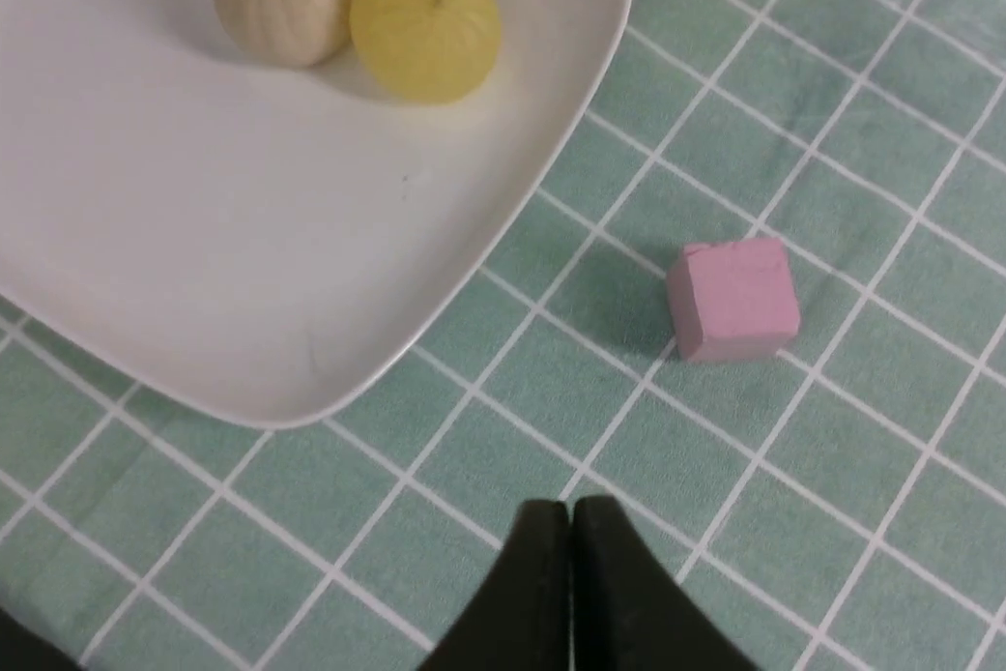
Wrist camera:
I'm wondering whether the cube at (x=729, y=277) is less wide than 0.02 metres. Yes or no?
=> no
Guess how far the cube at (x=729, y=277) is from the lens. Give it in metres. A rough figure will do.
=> 0.30 metres
